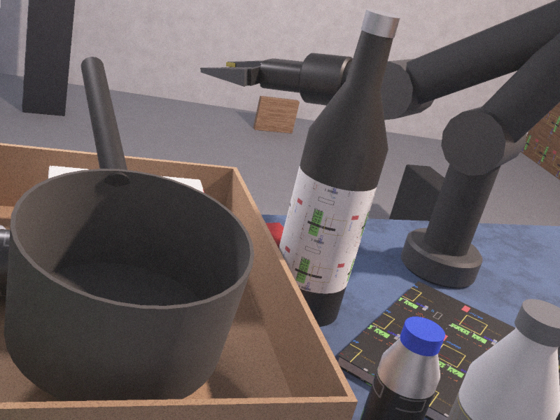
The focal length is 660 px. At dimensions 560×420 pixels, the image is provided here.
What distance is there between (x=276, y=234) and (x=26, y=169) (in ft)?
0.967

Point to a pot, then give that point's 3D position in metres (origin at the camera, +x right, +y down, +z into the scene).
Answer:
(124, 261), at (-0.136, 0.045, 0.580)

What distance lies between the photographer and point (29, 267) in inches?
16.14

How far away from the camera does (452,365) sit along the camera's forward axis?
24.74 inches

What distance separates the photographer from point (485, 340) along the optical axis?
0.683 m

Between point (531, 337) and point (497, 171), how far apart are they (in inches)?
16.07

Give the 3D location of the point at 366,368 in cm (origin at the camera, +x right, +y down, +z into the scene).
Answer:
(7.8, 14.2, 59.4)

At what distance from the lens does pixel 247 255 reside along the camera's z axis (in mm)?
493

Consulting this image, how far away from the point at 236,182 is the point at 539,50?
0.357 metres

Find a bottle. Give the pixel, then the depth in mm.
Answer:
(339, 176), 589 mm

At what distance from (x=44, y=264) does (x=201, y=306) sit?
0.586 ft

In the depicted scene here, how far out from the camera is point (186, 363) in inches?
17.72

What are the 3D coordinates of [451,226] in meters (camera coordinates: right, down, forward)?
(0.203, 0.019, 0.782)

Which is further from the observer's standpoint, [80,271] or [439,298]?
[439,298]

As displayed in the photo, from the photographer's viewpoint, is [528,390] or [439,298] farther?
[439,298]

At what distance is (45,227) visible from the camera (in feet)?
1.683

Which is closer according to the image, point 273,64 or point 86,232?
point 86,232

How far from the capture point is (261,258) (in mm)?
658

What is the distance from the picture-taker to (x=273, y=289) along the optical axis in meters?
0.617
